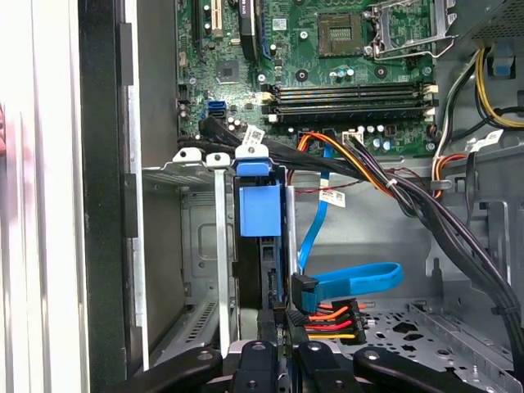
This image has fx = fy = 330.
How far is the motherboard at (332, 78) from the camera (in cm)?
31.7
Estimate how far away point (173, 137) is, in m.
0.287
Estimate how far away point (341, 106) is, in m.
0.303
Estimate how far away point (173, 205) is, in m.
0.302
